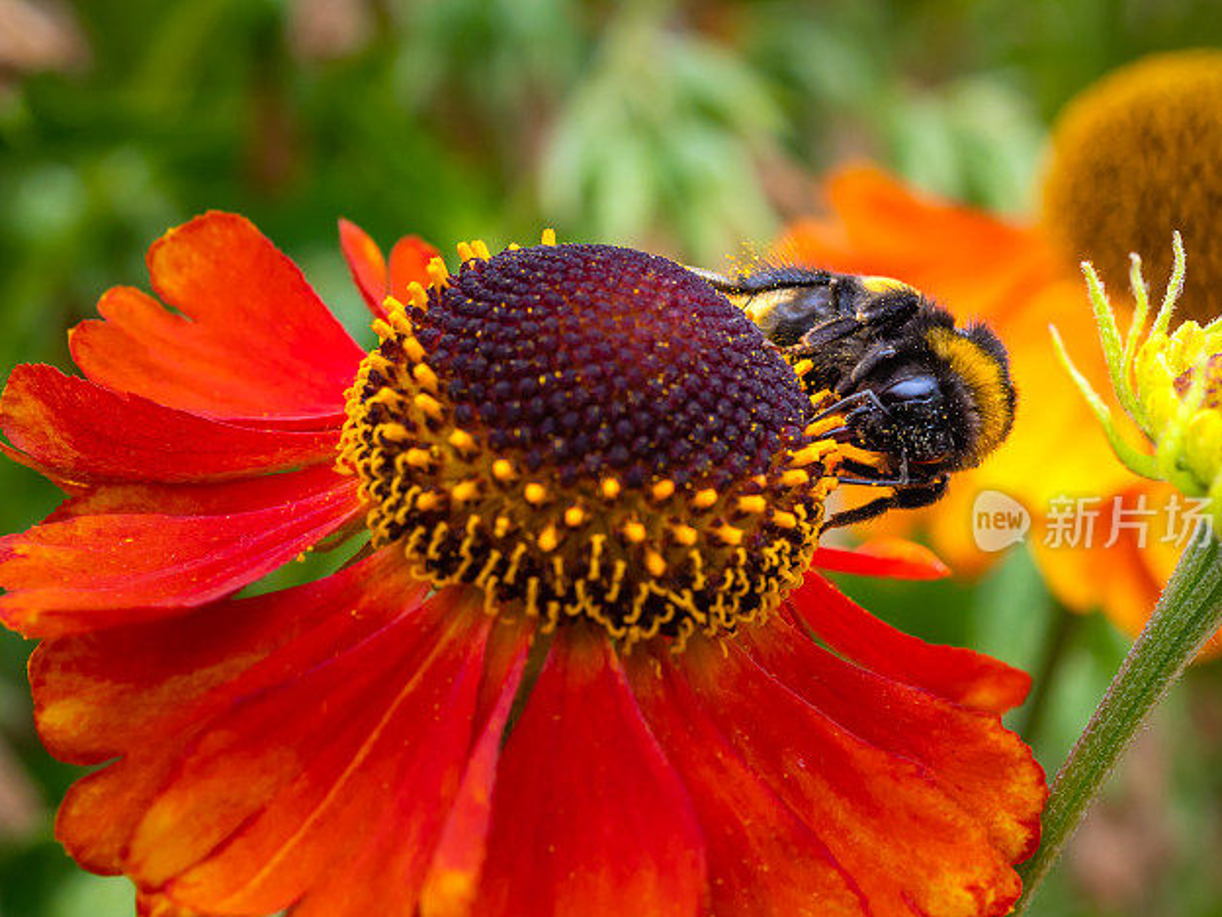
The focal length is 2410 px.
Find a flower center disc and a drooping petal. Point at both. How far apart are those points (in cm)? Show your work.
Flower center disc: at (587, 444), depth ≈ 9.2 cm
Drooping petal: at (374, 835), depth ≈ 8.7 cm
Offset in the image plane ≈ 1.6 cm
Depth offset = 9.2 - 8.7 = 0.5 cm
Total distance = sqrt(offset in the image plane^2 + depth offset^2) = sqrt(1.6^2 + 0.5^2) = 1.7 cm
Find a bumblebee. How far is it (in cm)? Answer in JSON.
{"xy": [884, 378], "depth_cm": 10.7}
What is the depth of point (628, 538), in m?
0.09
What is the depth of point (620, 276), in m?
0.10
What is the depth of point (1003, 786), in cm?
9.3
